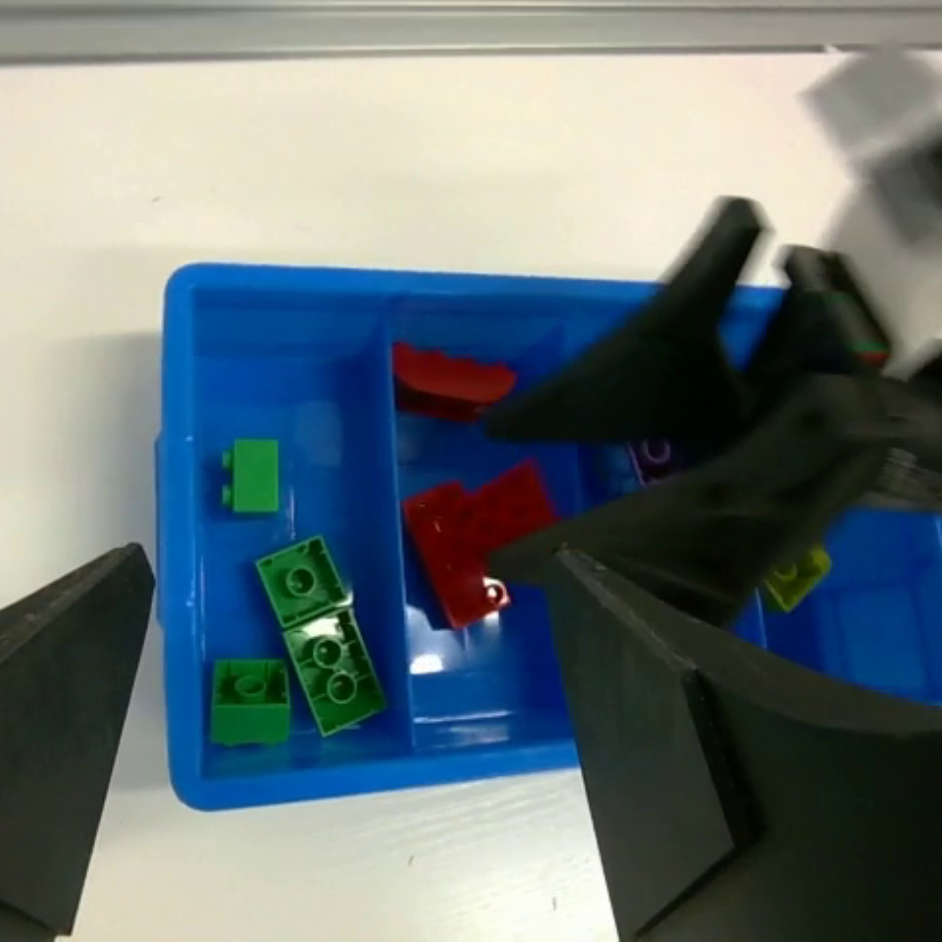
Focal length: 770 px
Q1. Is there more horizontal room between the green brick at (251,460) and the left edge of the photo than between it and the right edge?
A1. no

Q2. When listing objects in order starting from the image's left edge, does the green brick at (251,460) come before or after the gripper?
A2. before

